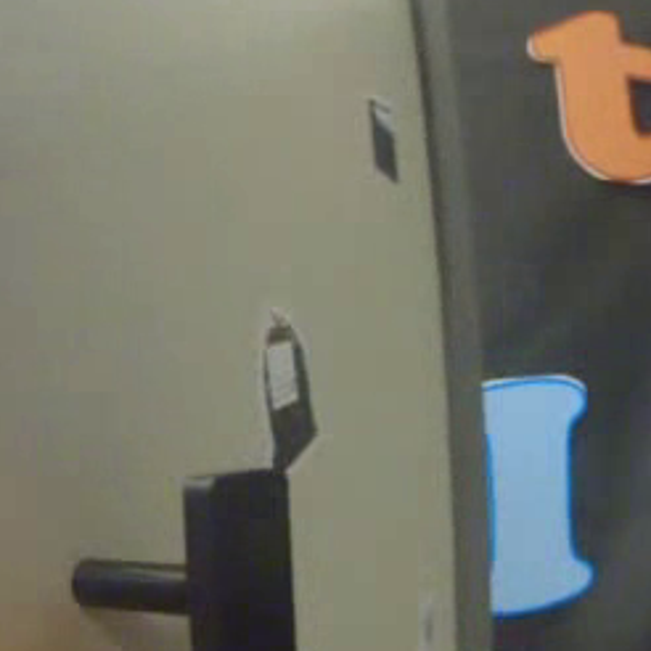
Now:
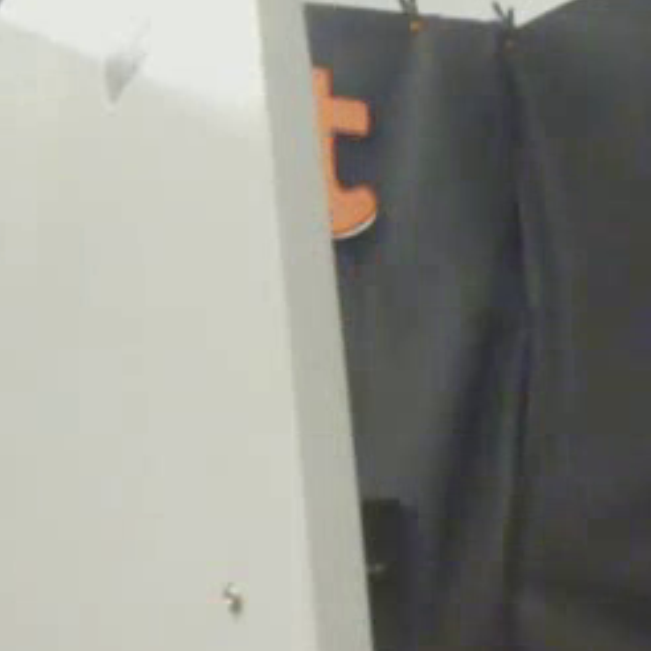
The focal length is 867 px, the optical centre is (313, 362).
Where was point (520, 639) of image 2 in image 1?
out of view
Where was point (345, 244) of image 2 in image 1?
[637, 194]
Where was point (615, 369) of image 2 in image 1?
out of view
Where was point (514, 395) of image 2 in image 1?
out of view
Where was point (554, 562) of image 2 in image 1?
out of view
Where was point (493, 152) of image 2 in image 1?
out of view
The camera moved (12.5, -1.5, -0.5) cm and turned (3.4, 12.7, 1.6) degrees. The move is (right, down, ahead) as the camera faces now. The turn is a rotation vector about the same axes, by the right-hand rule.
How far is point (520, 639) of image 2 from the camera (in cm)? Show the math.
In image 1: out of view, so can't triangulate
Depth ≈ 106.7 cm
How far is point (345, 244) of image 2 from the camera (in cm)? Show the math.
In image 1: (637, 194)
Lens distortion: too large to triangulate
Depth ≈ 110.6 cm
